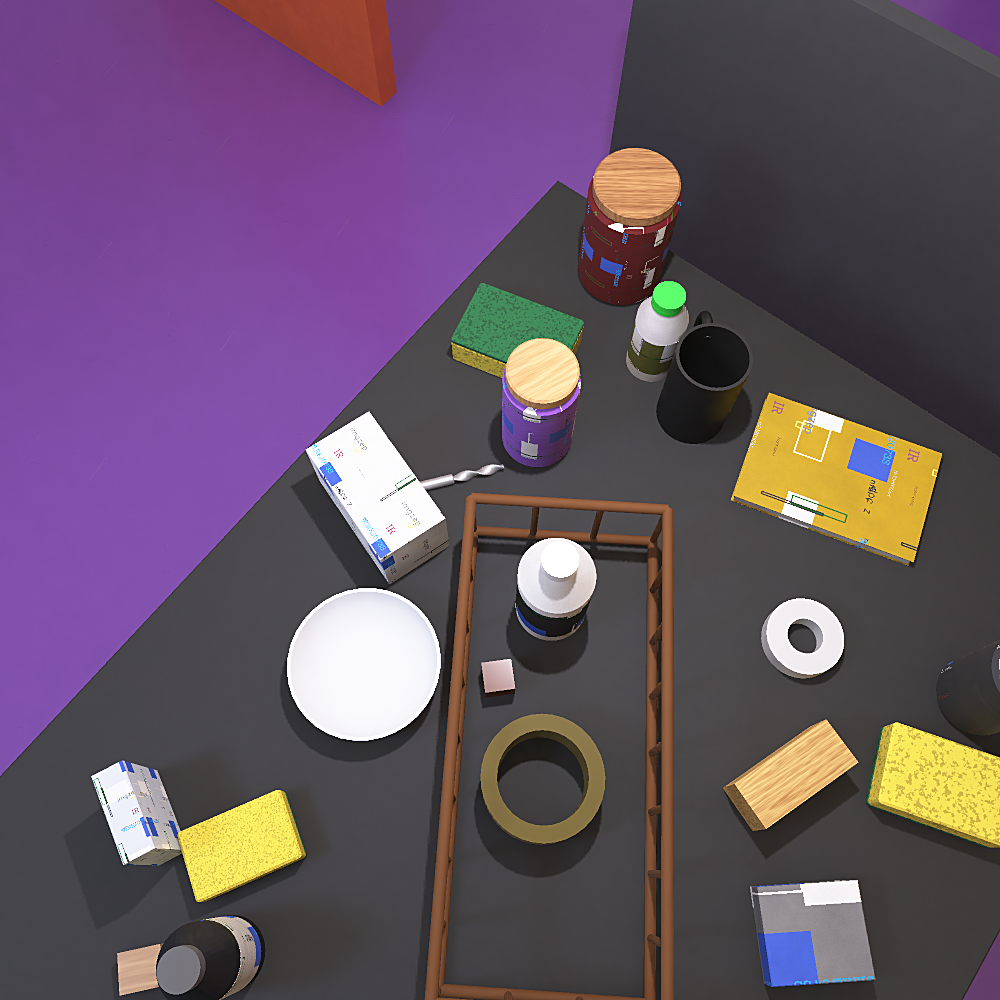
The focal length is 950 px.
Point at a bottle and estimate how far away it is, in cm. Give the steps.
Pixel: (554, 588)
Endpoints: (517, 586), (592, 592)
Apparent span = sqrt((592 - 517)**2 + (592 - 586)**2) = 75 px
True span ~ 6.2 cm
Distance from the camera = focal length * true span / apparent span = 950 * 6.2 / 75 = 78.5 cm
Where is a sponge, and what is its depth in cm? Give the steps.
Pixel: (241, 845)
Endpoints: (187, 869), (295, 822)
Apparent span = sqrt((295 - 187)**2 + (869 - 822)**2) = 118 px
True span ~ 9.3 cm
Distance from the camera = focal length * true span / apparent span = 950 * 9.3 / 118 = 74.9 cm
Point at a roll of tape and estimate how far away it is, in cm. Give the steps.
Pixel: (580, 751)
Endpoints: (542, 714), (542, 844)
Apparent span = 844 - 714 = 130 px
True span ~ 10.3 cm
Distance from the camera = focal length * true span / apparent span = 950 * 10.3 / 130 = 75.3 cm
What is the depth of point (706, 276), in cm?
101.9
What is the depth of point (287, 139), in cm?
184.5
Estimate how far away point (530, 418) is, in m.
0.835
